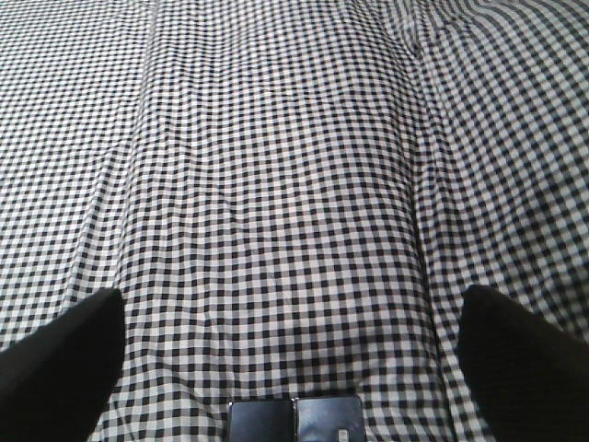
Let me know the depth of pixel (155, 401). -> ~50.6cm
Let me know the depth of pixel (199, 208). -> ~65.2cm
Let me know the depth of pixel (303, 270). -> ~54.9cm
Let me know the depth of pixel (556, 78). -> ~67.1cm
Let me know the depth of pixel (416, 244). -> ~58.1cm
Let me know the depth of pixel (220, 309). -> ~55.4cm
